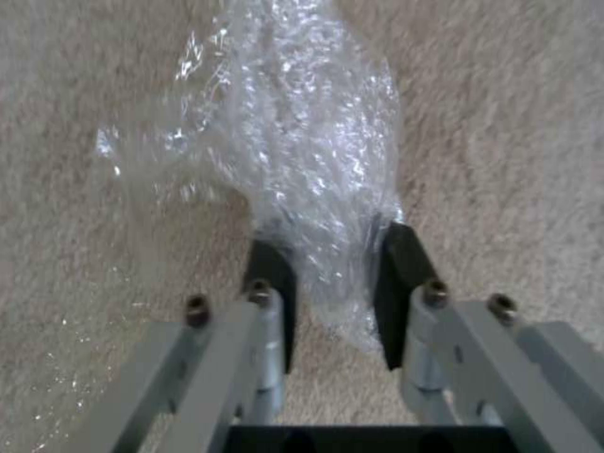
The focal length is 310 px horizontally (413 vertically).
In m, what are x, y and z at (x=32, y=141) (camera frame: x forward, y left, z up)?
(0.123, 0.110, 0.027)

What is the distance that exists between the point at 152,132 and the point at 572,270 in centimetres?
23.7

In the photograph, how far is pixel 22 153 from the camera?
0.404 ft

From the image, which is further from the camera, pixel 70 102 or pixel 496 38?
pixel 496 38

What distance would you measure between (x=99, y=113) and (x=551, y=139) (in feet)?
0.734

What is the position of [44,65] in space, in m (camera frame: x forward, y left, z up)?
(0.120, 0.102, 0.049)

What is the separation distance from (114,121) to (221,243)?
59mm

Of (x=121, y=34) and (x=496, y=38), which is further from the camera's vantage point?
(x=496, y=38)

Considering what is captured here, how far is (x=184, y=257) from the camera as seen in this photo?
141mm

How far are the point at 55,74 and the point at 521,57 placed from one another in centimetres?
21.4

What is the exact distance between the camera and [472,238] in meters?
0.167

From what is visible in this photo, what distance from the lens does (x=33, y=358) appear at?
0.136 m

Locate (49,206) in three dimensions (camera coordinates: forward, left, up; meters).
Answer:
(0.128, 0.107, 0.008)

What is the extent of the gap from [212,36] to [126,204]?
6.6 cm

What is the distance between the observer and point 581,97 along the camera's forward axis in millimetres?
165

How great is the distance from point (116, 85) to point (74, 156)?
0.028 metres

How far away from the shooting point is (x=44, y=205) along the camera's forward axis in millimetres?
128

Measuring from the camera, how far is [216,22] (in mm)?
129

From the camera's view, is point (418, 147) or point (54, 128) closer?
point (54, 128)

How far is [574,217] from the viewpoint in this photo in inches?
6.97

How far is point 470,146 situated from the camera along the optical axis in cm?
15.8
